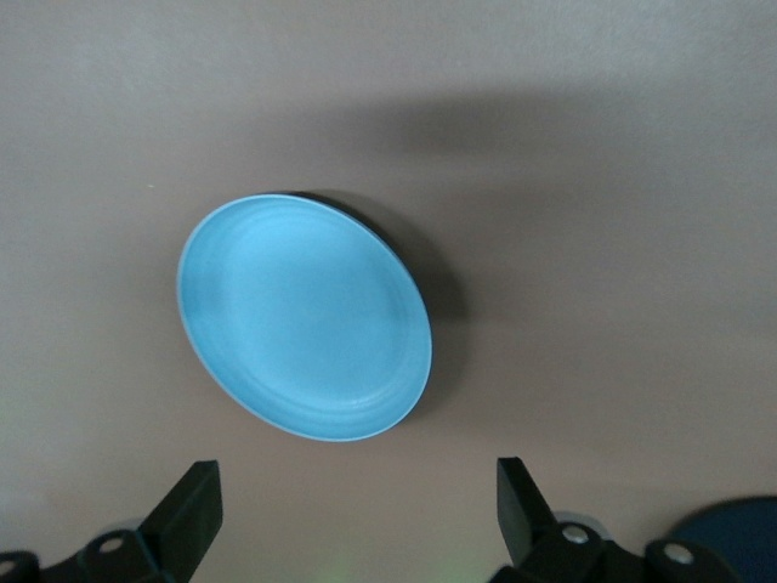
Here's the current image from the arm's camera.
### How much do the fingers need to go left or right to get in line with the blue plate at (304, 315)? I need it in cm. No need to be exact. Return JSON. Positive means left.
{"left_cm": 5}

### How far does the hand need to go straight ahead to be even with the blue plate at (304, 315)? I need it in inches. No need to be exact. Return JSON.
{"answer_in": 8}

